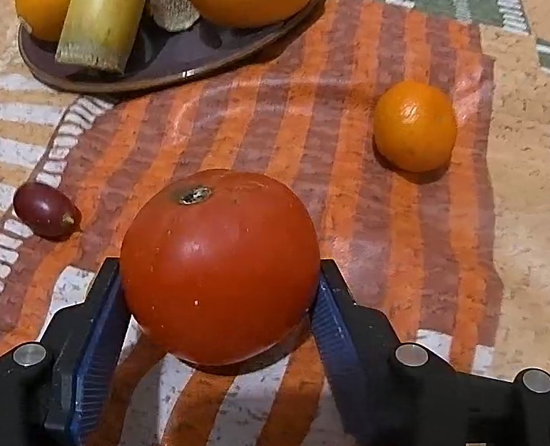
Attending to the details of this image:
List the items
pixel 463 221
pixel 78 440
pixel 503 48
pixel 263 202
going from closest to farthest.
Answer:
1. pixel 78 440
2. pixel 263 202
3. pixel 463 221
4. pixel 503 48

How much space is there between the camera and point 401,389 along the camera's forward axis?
0.249ft

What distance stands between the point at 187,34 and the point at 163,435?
191 millimetres

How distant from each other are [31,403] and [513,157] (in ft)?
0.608

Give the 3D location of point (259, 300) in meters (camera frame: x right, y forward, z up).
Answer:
(-0.003, 0.097, -0.017)

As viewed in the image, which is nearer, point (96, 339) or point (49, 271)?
point (96, 339)

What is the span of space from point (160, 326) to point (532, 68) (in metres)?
0.206

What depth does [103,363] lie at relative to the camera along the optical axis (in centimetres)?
8.6

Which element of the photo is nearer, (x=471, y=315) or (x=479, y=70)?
(x=471, y=315)

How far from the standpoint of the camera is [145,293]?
3.84 inches

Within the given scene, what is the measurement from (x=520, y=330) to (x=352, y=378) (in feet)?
0.258

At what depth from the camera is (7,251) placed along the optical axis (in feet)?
0.486

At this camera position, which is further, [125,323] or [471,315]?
[471,315]

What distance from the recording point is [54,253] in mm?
149

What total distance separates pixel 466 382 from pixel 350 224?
0.258 feet

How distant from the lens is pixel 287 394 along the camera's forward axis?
0.115 m

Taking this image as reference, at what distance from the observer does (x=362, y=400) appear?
7.6cm

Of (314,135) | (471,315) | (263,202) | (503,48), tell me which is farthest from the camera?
(503,48)

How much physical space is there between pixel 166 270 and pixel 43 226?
8.1 centimetres

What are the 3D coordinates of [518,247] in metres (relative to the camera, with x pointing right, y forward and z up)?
(0.088, 0.142, -0.011)

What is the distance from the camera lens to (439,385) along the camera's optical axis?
0.073 meters

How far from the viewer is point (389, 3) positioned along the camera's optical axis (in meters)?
0.210

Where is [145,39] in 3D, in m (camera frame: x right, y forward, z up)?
(-0.069, 0.216, 0.099)
